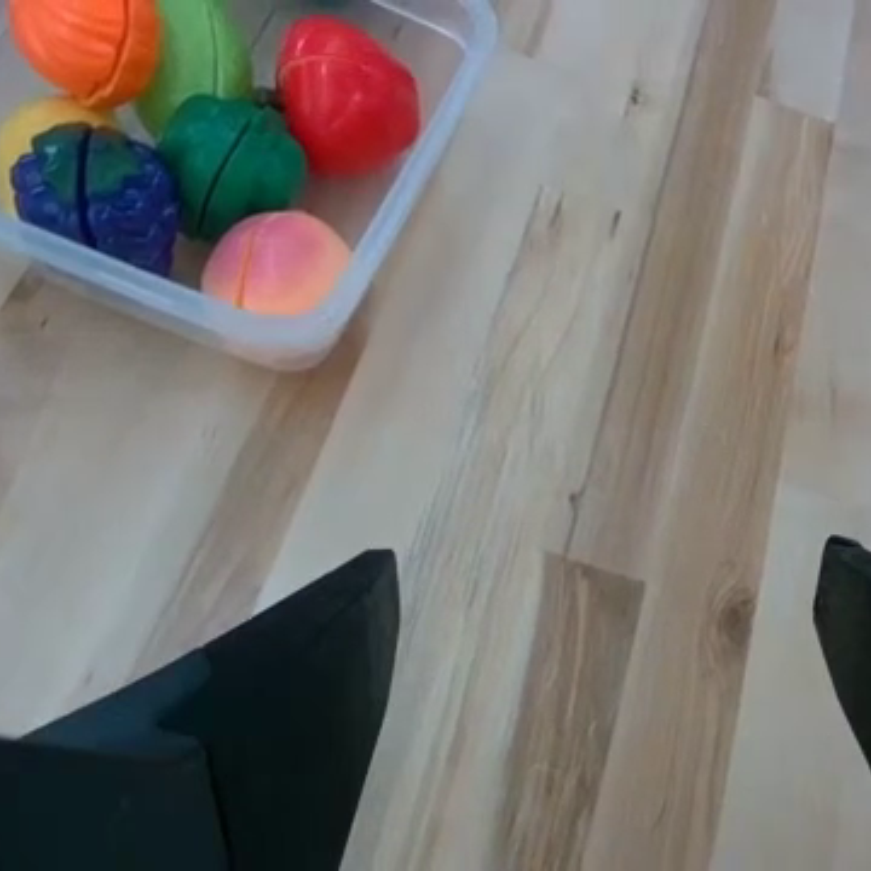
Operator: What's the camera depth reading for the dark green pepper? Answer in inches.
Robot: 10.6 inches
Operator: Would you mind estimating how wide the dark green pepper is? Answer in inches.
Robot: 1.7 inches
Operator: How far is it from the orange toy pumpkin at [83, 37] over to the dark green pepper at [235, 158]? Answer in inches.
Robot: 2.4 inches
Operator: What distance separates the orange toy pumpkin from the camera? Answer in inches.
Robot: 10.2 inches
